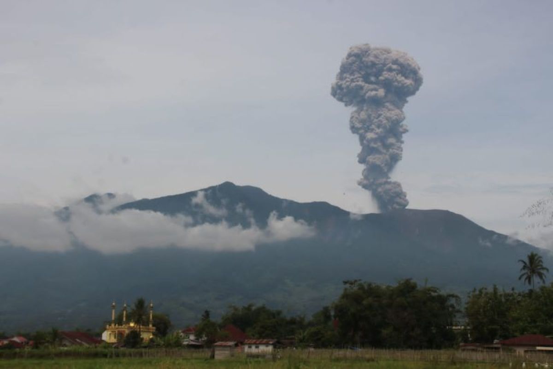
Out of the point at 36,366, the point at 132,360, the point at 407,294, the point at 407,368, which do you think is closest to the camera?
the point at 407,368

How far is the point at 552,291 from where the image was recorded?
67.7 metres

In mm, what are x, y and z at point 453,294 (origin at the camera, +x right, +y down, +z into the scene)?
(19661, 12246, 76438)

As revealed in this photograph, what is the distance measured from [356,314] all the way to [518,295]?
20319 millimetres

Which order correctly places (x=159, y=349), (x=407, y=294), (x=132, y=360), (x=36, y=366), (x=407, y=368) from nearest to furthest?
(x=407, y=368) < (x=36, y=366) < (x=132, y=360) < (x=159, y=349) < (x=407, y=294)

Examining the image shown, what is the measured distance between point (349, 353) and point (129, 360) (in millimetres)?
17237

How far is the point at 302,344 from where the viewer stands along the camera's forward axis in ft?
246

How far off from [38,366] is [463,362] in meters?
26.2

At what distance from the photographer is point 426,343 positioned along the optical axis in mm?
69125

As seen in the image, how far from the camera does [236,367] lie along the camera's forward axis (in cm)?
3669

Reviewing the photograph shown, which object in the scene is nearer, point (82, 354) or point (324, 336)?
point (82, 354)

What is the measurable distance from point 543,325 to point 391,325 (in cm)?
1453

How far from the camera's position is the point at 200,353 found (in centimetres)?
6203

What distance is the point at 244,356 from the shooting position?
5559 centimetres

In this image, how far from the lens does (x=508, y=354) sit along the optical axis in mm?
48812

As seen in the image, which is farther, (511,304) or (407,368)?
(511,304)

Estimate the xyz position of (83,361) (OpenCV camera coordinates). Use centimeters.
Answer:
(-1358, 1247, 4850)

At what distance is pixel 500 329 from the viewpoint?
69.6 m

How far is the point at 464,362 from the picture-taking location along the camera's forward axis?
4441 centimetres

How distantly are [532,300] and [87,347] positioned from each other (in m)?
43.8

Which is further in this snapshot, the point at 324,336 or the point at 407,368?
the point at 324,336

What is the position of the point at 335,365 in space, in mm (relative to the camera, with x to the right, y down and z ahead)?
(3366, 10281, 39156)

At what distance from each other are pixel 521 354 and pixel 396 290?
25477mm
